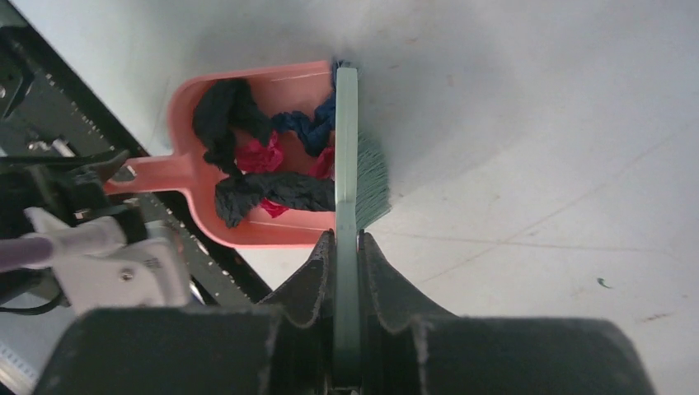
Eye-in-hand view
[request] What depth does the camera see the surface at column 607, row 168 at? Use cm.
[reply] 22.8 centimetres
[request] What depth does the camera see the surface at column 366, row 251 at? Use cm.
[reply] 11.7 centimetres
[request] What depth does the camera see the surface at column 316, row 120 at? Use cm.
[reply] 26.1 centimetres
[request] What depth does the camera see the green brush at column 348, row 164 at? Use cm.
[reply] 11.7 centimetres
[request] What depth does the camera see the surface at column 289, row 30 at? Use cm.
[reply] 24.4 centimetres
